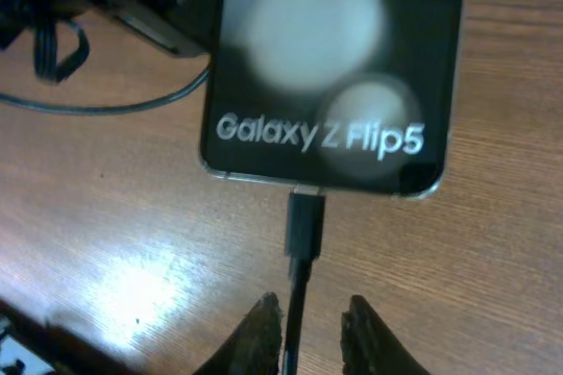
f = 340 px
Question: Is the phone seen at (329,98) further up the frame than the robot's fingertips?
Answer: yes

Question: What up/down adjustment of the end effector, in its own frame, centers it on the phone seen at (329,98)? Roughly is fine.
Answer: up: 5 cm

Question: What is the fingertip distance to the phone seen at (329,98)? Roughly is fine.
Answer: 6 cm

